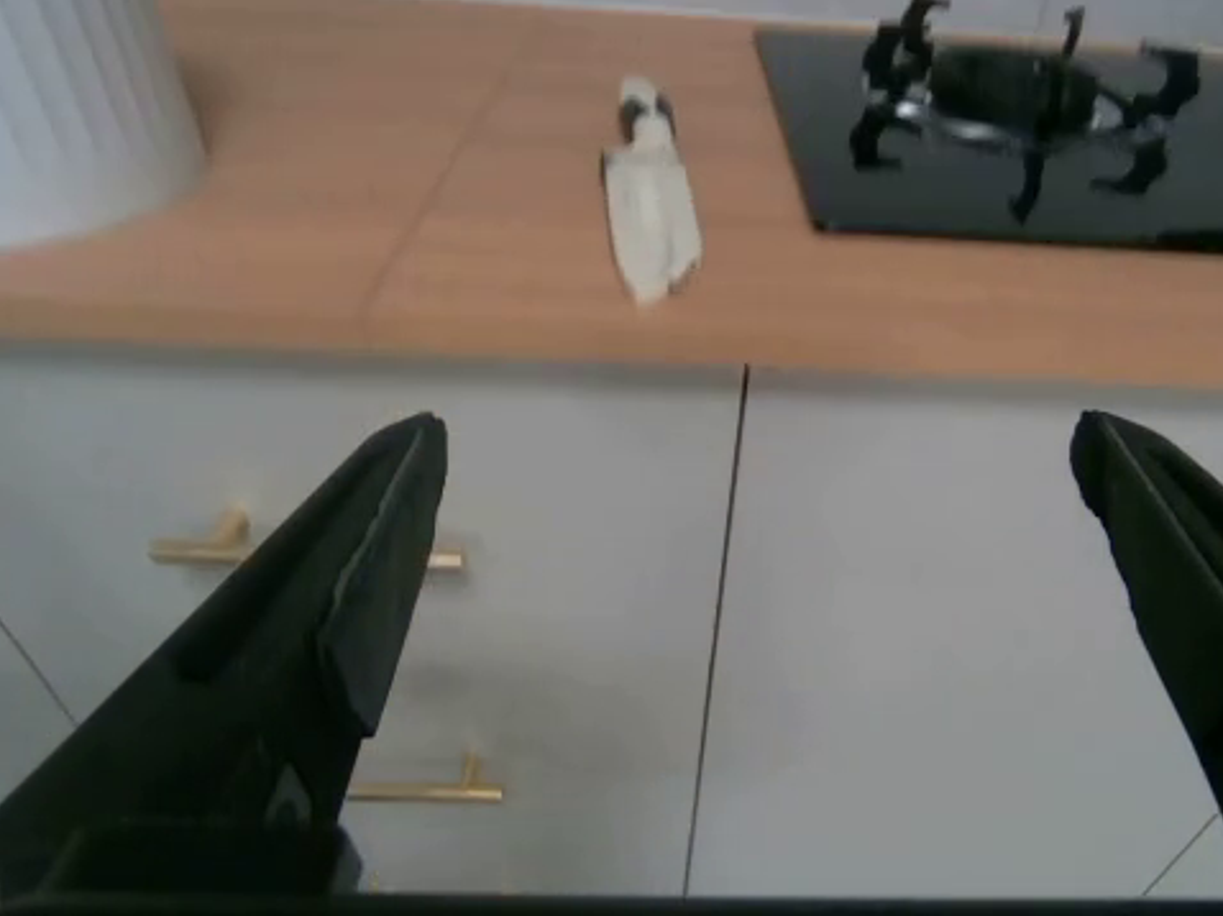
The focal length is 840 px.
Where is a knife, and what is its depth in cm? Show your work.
Pixel: (651, 205)
Endpoints: (606, 197), (689, 181)
Apparent size = √((689 - 606)² + (197 - 181)²) = 85 px
Physical size ≈ 4.2 cm
Distance from the camera = focal length × physical size / apparent size = 840 × 4.2 / 85 = 41.5 cm
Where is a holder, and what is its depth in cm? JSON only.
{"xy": [29, 111], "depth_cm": 32.6}
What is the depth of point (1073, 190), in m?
0.46
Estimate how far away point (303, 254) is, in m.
0.35
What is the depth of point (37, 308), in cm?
30.9
